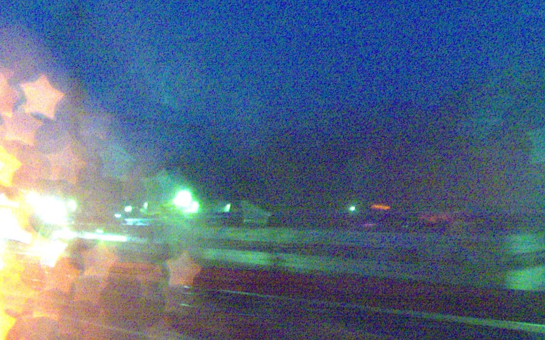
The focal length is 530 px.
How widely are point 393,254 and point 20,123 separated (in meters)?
38.9

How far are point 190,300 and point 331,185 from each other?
10.6m

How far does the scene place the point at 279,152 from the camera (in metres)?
30.2

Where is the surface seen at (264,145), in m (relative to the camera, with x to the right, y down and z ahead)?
(-0.49, -1.25, 29.03)

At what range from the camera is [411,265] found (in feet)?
127

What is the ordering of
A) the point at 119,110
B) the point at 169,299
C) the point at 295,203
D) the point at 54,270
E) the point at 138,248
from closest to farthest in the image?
the point at 119,110 → the point at 54,270 → the point at 169,299 → the point at 295,203 → the point at 138,248

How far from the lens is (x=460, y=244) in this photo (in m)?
36.5

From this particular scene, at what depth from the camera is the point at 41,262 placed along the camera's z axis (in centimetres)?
1012

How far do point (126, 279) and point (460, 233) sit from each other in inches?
1250

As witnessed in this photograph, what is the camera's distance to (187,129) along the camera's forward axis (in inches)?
943

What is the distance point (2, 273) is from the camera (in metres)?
7.41

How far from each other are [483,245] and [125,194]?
2536 centimetres

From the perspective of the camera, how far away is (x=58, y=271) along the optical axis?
9.58m

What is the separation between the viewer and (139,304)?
22.1 meters

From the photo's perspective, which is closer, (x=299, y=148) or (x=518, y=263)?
(x=299, y=148)

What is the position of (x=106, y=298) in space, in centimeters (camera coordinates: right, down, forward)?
(-782, 587, 2378)

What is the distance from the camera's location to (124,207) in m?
38.2

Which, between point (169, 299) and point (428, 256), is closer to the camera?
point (169, 299)

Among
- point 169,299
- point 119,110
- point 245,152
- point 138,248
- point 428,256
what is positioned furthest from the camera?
point 138,248

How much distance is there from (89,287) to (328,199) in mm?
20610

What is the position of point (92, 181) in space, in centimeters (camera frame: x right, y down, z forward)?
(-1380, 80, 3926)

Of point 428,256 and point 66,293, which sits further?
point 428,256

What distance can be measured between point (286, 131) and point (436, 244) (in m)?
14.6
